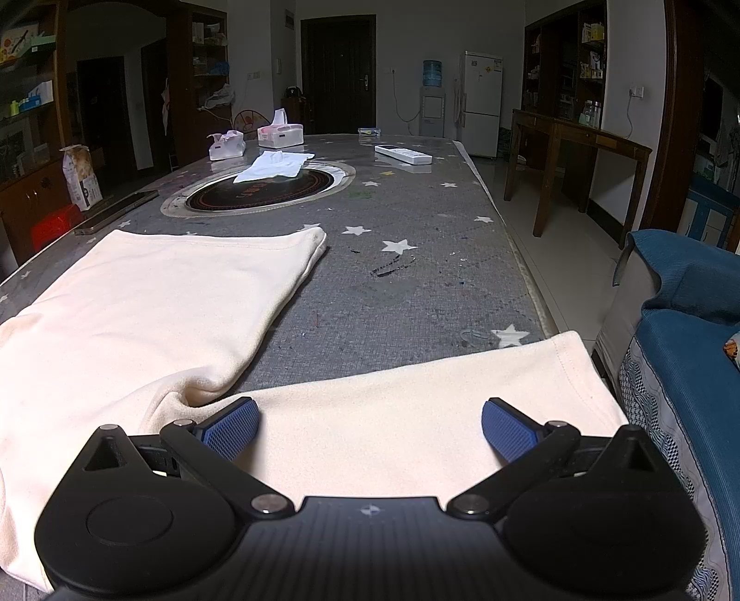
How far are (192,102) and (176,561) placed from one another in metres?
4.087

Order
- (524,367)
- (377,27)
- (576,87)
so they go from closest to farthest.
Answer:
(524,367) < (576,87) < (377,27)

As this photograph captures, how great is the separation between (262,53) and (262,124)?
0.944 meters

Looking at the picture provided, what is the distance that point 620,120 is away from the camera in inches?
65.44

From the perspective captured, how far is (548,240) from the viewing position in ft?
6.354

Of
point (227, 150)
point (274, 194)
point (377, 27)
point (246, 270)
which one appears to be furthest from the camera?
point (377, 27)

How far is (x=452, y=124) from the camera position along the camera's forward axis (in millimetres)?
3991

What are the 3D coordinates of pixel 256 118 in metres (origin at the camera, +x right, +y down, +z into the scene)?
(-1.373, -2.451, 3.494)

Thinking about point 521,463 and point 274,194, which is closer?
point 521,463

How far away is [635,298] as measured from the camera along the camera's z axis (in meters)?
0.791

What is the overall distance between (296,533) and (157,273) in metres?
0.277

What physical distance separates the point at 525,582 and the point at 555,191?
3619mm

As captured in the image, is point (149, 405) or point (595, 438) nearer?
point (595, 438)

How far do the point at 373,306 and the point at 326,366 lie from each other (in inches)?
2.36

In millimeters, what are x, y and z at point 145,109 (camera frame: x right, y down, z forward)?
(-3080, -2889, 3288)

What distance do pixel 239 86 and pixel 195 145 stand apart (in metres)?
1.001

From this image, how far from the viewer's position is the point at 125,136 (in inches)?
132.07

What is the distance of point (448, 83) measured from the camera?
3.679 m

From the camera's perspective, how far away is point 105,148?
3.079 metres

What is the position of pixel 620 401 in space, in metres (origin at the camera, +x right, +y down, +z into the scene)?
(0.747, 0.244, 0.803)

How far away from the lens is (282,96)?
11.833 ft

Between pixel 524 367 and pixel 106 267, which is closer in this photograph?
pixel 524 367

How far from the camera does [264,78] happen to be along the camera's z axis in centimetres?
323.0
